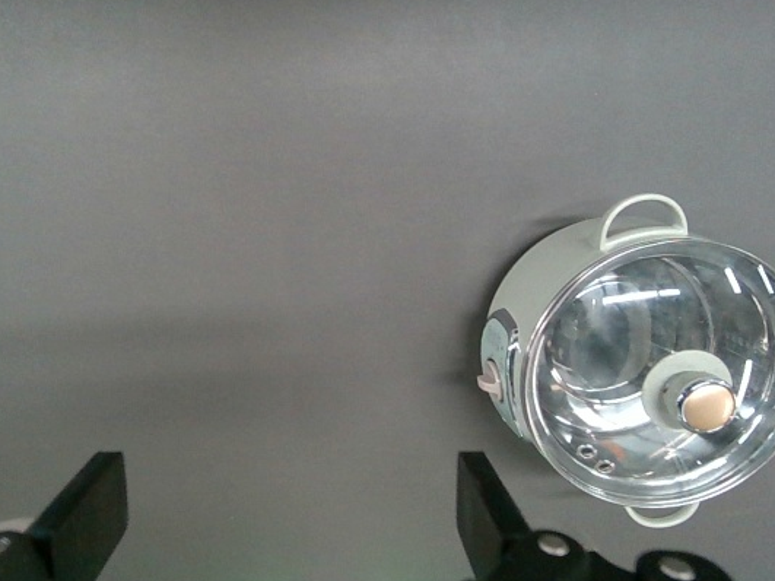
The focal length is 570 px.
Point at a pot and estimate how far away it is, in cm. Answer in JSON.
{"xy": [629, 351], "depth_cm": 57.5}
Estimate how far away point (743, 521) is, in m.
0.65
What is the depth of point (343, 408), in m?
0.63
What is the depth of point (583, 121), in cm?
55.9
